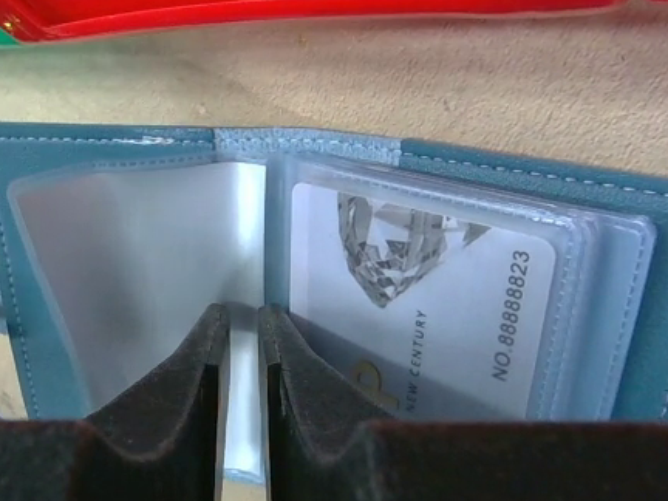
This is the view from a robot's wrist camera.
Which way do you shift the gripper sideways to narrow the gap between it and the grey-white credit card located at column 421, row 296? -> Right
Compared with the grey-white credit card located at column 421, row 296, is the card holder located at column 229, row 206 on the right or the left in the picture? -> Left
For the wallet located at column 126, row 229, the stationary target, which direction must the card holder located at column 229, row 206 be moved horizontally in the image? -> Left
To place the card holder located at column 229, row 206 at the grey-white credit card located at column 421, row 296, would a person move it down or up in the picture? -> Down
